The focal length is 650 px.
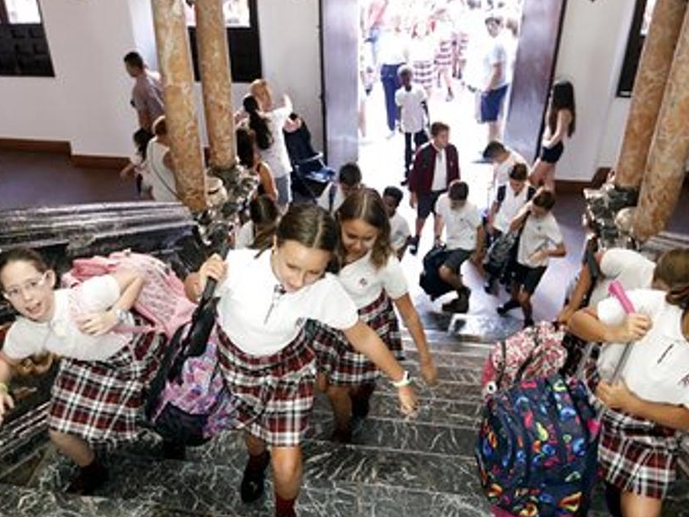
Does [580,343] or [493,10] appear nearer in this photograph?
[580,343]

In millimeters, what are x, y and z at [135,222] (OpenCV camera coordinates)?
(-1164, -199, 3620)

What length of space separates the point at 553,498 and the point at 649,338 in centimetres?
67

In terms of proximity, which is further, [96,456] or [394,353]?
[394,353]

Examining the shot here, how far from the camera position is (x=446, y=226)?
5.77 m

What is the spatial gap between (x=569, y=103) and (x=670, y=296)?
5727 millimetres

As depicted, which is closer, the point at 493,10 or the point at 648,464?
the point at 648,464

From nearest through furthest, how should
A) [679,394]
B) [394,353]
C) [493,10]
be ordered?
[679,394] < [394,353] < [493,10]

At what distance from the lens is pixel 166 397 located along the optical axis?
8.60 ft

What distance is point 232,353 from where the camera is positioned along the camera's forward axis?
2534mm

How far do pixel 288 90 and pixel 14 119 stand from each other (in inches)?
173

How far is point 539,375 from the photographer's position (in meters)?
2.87

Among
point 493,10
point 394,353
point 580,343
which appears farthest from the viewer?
point 493,10

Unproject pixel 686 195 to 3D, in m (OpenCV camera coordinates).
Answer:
(4.49, -0.82, 8.52)

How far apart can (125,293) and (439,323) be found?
3.95m

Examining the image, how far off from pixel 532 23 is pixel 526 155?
5.45ft

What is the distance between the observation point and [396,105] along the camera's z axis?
32.1ft

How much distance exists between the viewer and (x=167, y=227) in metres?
4.12

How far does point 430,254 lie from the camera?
5.91 m

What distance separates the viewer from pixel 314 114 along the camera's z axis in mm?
9190

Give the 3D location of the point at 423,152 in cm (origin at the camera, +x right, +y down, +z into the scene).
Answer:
(83, -111, 685)

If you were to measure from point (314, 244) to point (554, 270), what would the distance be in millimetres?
5423

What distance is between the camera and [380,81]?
1154 cm
